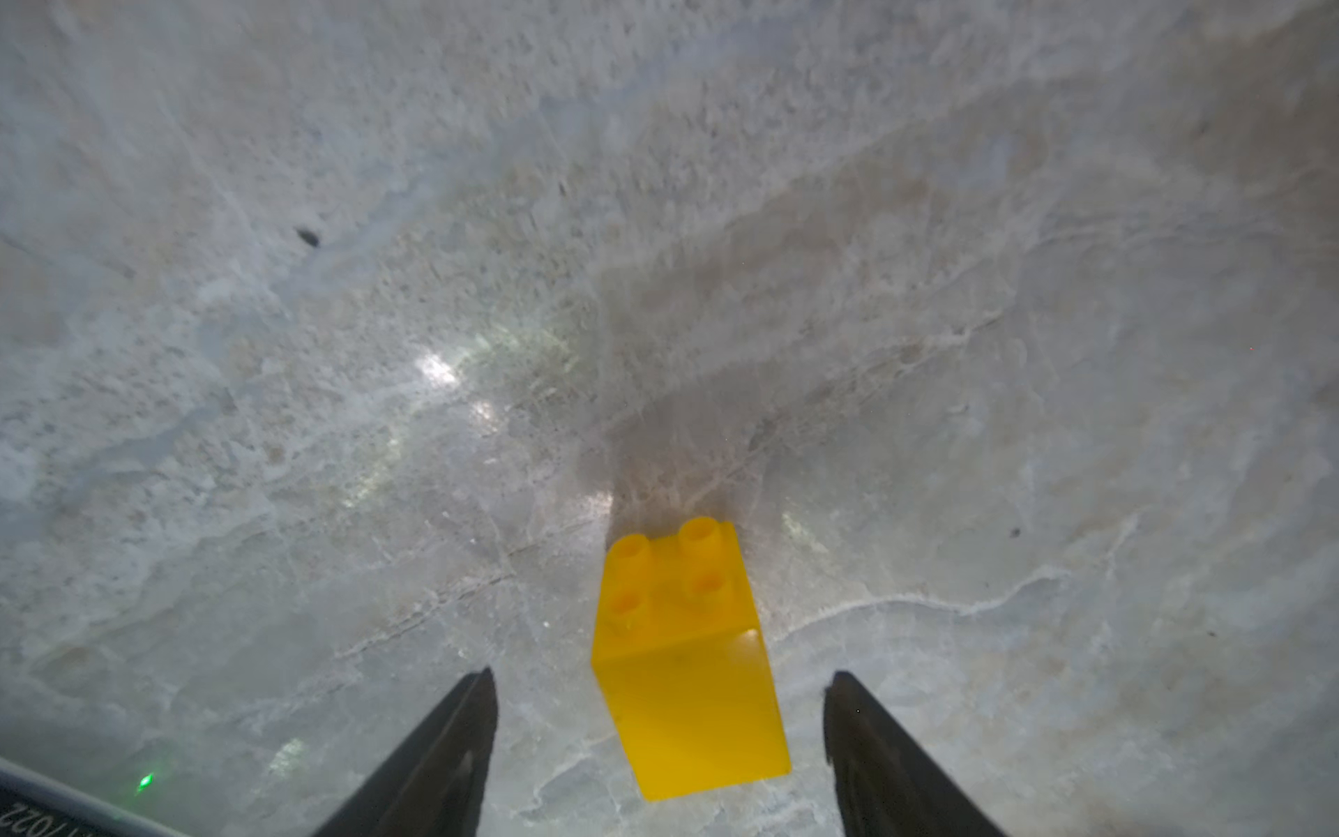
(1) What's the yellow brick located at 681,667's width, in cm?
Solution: 3.1 centimetres
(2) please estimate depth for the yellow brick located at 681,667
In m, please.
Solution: 0.086 metres
